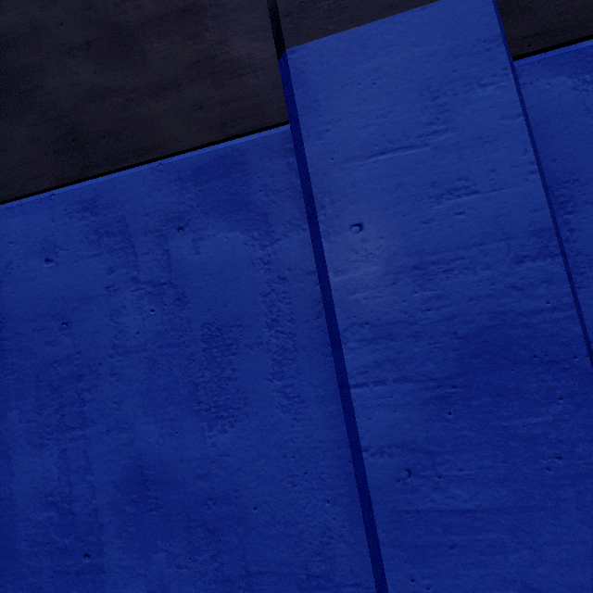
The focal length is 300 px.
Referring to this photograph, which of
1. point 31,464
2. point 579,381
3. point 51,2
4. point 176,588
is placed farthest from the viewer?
point 51,2

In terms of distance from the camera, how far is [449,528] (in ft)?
3.77

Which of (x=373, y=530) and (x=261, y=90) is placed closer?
(x=373, y=530)

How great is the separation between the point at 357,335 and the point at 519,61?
190cm

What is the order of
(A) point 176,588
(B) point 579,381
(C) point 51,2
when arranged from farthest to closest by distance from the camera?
1. (C) point 51,2
2. (A) point 176,588
3. (B) point 579,381

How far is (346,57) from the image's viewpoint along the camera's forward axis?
4.45 feet

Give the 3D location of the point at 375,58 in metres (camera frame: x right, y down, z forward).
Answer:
(0.36, -1.07, 1.33)

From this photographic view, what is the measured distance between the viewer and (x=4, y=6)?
238cm

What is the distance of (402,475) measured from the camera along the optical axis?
1.19 metres

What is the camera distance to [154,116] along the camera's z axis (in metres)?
2.08

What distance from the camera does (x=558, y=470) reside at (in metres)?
1.11

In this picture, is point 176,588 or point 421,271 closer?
point 421,271

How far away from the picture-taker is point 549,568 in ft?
3.57

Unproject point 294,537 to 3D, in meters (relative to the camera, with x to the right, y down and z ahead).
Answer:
(-0.01, 1.40, 1.72)

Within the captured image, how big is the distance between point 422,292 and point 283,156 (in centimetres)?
126

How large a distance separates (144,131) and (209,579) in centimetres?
293

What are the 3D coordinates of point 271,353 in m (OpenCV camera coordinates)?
(-0.15, 0.35, 1.82)

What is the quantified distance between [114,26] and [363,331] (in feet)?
9.34

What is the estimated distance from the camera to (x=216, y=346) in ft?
6.17

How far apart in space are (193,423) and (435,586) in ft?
4.69

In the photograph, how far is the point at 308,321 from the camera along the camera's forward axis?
1800mm

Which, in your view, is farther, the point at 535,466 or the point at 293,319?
the point at 293,319

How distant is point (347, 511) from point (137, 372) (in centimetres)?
155
